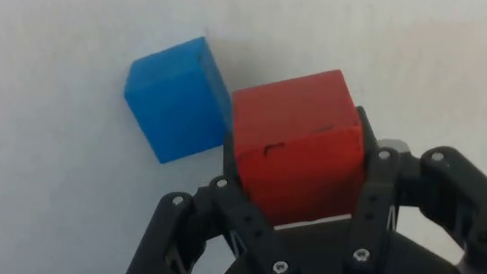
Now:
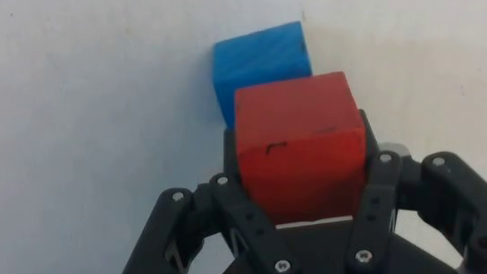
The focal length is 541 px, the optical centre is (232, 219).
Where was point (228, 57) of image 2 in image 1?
[140, 72]
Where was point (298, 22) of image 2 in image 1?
[203, 37]
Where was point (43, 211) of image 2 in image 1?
[5, 221]
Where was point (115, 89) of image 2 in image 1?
[53, 107]
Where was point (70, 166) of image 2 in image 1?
[23, 178]
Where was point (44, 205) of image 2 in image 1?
[5, 216]
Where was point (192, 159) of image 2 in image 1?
[130, 164]
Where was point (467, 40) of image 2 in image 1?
[355, 42]
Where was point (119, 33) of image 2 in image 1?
[48, 57]
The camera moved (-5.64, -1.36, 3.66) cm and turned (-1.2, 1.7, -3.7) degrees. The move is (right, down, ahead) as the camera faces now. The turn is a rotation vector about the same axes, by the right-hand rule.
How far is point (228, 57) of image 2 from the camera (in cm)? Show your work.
Same point in image 1: (140, 72)
Lens distortion: small
With the camera's turn undone = (140, 72) rotated by (1.2, -1.7, 3.7) degrees = (133, 53)
Parallax in x = 133 - 228 = -95 px
Pixels from centre = 133 - 232 = -99 px
Depth = (focal length * move right - pixels from centre * move ahead) / parallax = (541 * (-5.64) - (-99) * 3.66) / (-95) = (-3051.24 - (-362.34)) / (-95) = -2688.9 / (-95) = 28.3 cm
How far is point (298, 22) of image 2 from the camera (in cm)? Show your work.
Same point in image 1: (203, 37)
Lens distortion: small
With the camera's turn undone = (203, 37) rotated by (1.2, -1.7, 3.7) degrees = (199, 22)
Parallax in x = 199 - 298 = -99 px
Pixels from centre = 199 - 232 = -33 px
Depth = (focal length * move right - pixels from centre * move ahead) / parallax = (541 * (-5.64) - (-33) * 3.66) / (-99) = (-3051.24 - (-120.78)) / (-99) = -2930.46 / (-99) = 29.6 cm
